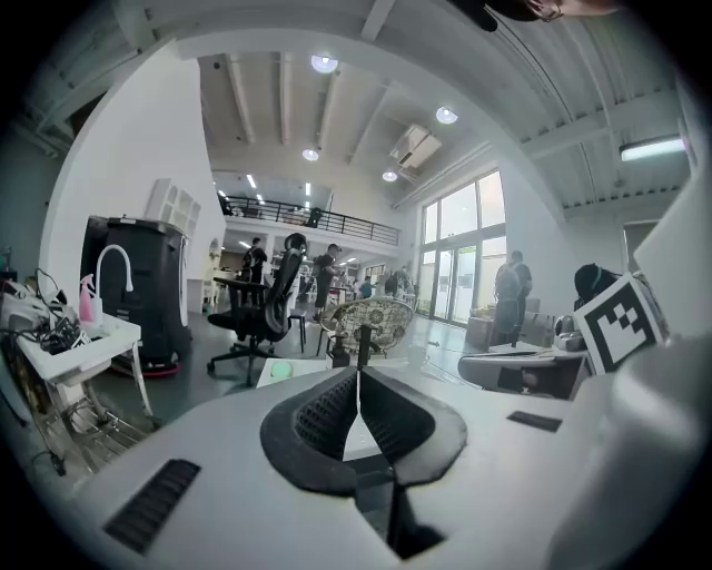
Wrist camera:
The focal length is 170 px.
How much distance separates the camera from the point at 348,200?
It's roughly 5.83 m from the lens.
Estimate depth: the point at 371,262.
The camera is 6.75 m from the point at 371,262.
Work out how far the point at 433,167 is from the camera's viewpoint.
Around 4.50 m.
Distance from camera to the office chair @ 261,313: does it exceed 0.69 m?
yes
